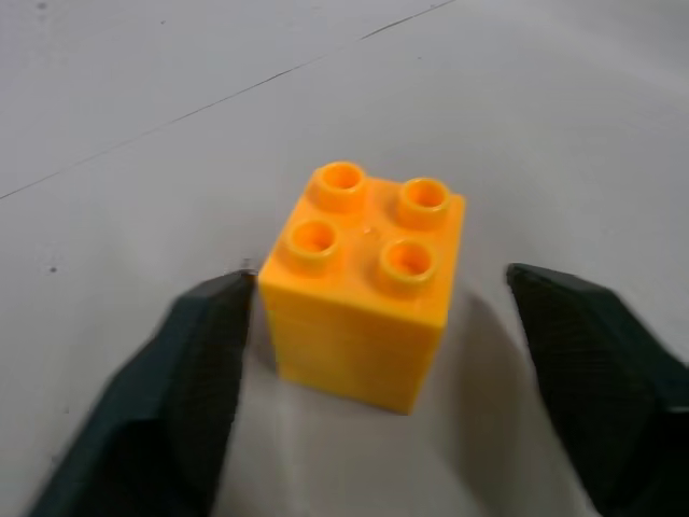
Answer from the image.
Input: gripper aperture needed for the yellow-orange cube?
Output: 3.4 centimeters
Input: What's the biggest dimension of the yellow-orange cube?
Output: 4.9 centimeters
